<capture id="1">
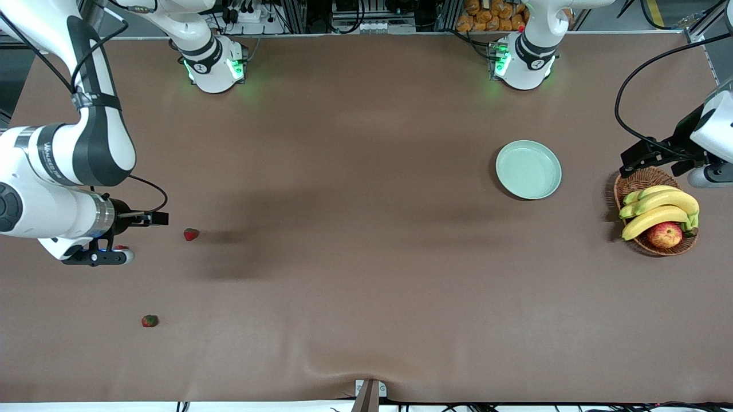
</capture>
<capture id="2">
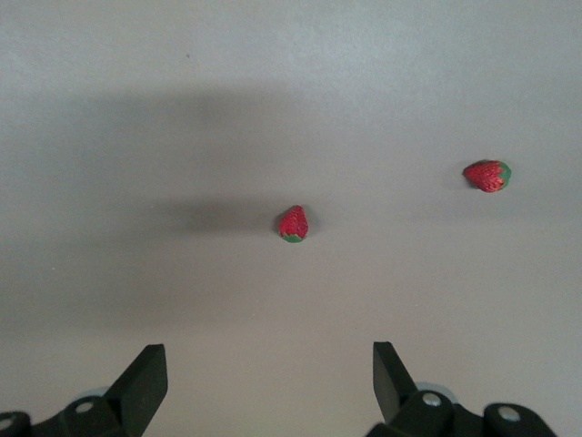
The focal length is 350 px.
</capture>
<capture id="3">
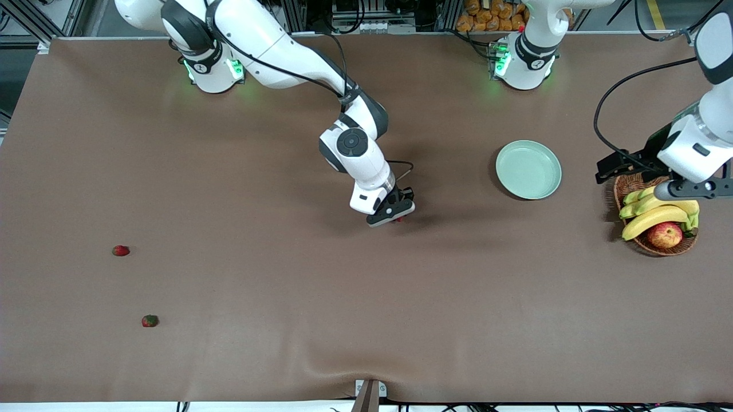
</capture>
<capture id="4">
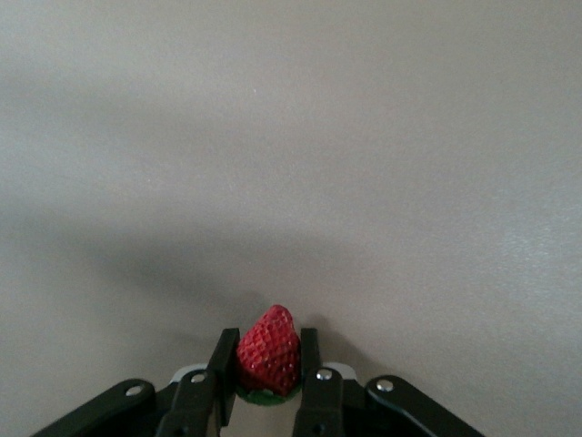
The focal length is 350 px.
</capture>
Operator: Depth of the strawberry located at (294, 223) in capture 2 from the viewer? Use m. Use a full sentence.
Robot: The strawberry located at (294, 223) in capture 2 appears at a camera distance of 0.355m.
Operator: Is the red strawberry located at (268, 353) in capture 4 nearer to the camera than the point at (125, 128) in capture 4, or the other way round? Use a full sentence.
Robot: Comparing the point at (125, 128) in capture 4 and the red strawberry located at (268, 353) in capture 4, the smaller distance from the camera belongs to the red strawberry located at (268, 353) in capture 4.
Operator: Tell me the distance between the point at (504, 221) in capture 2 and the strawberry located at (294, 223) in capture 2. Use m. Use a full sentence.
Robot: As the crow flies, the point at (504, 221) in capture 2 to the strawberry located at (294, 223) in capture 2 is 0.230m.
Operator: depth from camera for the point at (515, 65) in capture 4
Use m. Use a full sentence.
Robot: The distance between the lens and the point at (515, 65) in capture 4 is 0.162m.
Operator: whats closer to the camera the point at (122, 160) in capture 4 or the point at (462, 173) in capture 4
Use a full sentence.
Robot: Weighing the point at (122, 160) in capture 4 against the point at (462, 173) in capture 4 for camera distance, the nearer is the point at (462, 173) in capture 4.
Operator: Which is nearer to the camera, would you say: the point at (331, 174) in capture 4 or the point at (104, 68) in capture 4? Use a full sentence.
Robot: From the camera's viewpoint, the closer of the point at (331, 174) in capture 4 and the point at (104, 68) in capture 4 is the point at (331, 174) in capture 4.
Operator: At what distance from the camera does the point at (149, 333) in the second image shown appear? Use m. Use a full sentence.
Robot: The distance between the lens and the point at (149, 333) in the second image shown is 0.427m.
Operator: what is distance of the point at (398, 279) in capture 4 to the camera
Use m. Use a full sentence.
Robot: The estimated depth of the point at (398, 279) in capture 4 from the camera is 0.165m.
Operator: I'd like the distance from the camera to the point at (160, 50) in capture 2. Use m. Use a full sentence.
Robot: The camera is separated from the point at (160, 50) in capture 2 by 0.311m.
